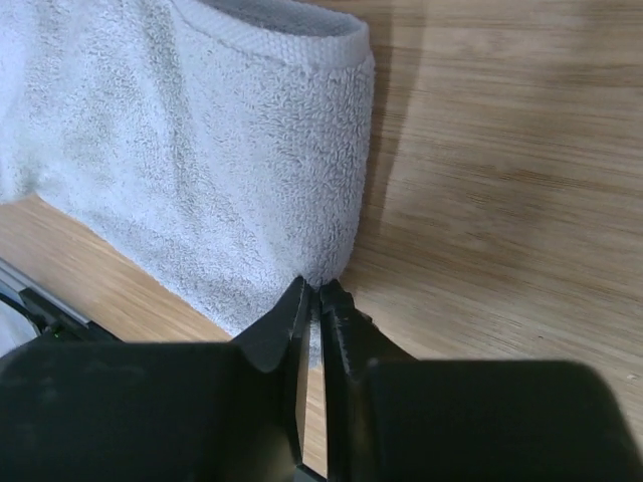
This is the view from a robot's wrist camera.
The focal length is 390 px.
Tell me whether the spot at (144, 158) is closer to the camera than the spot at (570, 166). no
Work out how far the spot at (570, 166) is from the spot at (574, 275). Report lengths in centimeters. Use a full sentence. As the crow flies, the spot at (570, 166) to the spot at (574, 275) is 3.0 centimeters.
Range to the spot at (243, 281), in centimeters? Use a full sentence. The spot at (243, 281) sits 16.9 centimeters from the camera.
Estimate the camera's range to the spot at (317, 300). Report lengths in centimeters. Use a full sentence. The range from the camera to the spot at (317, 300) is 12.8 centimeters.
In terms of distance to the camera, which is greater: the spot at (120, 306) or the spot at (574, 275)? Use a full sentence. Between the spot at (574, 275) and the spot at (120, 306), the one that lies farther from the camera is the spot at (120, 306).
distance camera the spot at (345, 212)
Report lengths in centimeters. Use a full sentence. From where the picture was taken, the spot at (345, 212) is about 12.7 centimeters away.
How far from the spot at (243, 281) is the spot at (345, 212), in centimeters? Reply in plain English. Straight-line distance, the spot at (345, 212) to the spot at (243, 281): 6.5 centimeters.
